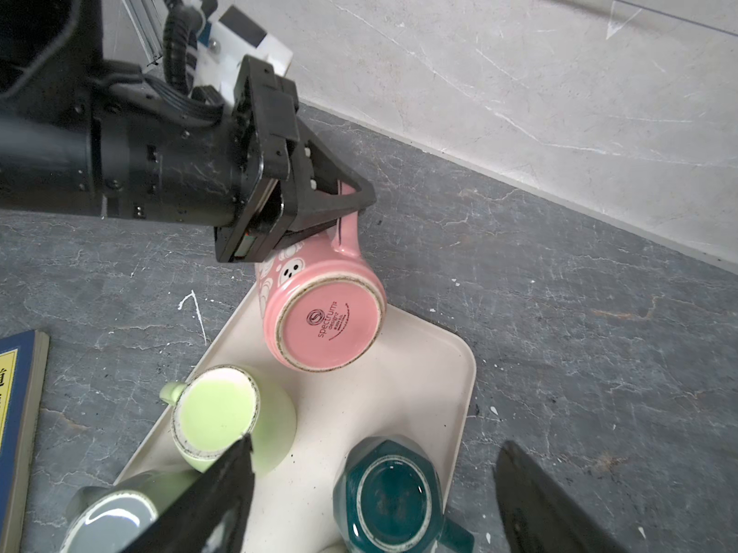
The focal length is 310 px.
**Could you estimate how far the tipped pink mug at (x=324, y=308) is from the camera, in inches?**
around 7.6 in

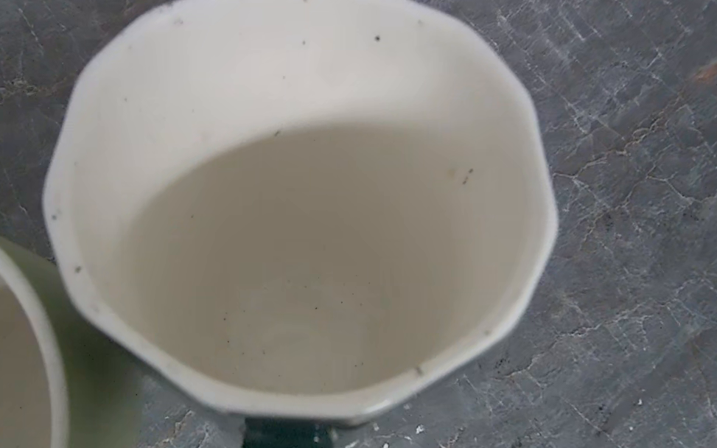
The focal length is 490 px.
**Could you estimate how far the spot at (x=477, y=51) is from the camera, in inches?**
around 3.6 in

